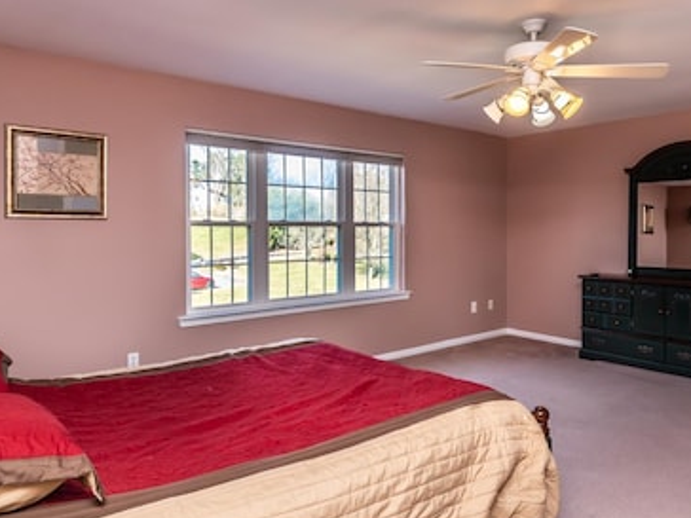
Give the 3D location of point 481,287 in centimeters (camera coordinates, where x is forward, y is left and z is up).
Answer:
(611, -147, -30)

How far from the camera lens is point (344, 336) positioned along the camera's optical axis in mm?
4951

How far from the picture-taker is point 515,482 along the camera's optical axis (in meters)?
1.96

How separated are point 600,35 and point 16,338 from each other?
3733mm

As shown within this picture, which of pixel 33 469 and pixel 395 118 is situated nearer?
pixel 33 469

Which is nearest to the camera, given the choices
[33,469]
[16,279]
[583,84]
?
[33,469]

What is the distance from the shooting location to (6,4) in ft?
8.84

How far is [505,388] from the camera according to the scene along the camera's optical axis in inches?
172

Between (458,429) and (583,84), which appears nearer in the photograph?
(458,429)

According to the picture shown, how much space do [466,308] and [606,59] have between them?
311 centimetres

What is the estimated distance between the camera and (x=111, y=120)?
3667mm

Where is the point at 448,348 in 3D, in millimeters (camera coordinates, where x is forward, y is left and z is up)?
(5737, -1050, -896)

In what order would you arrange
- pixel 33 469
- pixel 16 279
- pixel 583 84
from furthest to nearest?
pixel 583 84, pixel 16 279, pixel 33 469

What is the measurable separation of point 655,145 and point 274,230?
3.56 metres

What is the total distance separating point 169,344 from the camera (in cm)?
401

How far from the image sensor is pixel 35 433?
131cm

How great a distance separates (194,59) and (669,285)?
4109 mm

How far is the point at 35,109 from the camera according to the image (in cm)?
339

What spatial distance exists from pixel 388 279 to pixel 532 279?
1.82 metres

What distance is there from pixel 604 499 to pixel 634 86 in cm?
294

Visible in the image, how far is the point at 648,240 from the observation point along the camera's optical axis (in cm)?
522

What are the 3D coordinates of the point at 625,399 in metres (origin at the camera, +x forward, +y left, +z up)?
(4.08, -2.02, -1.01)

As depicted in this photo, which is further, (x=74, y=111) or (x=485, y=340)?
(x=485, y=340)
